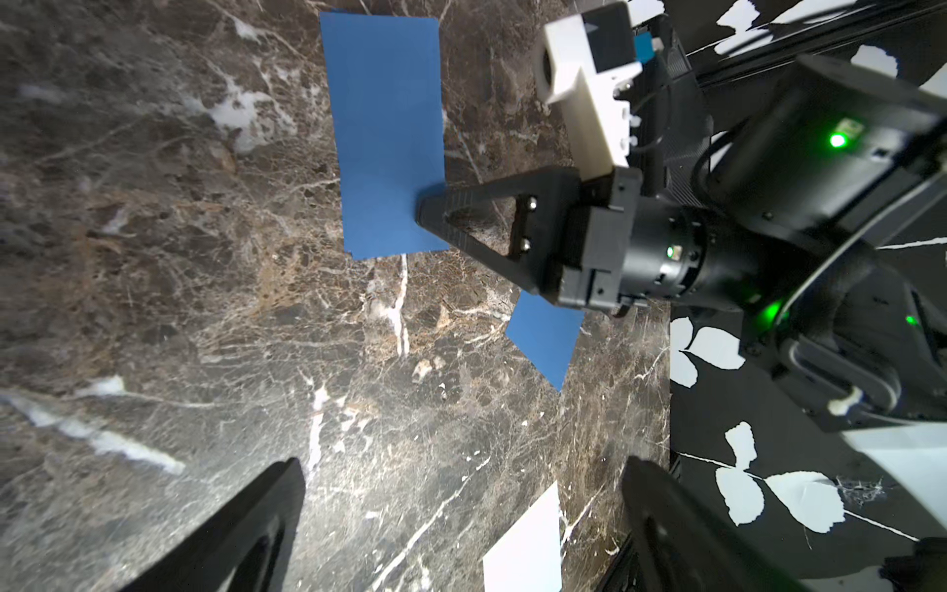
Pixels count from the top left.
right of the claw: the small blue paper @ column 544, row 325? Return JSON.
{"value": true}

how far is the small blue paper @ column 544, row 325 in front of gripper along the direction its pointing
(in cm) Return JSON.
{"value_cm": 21.3}

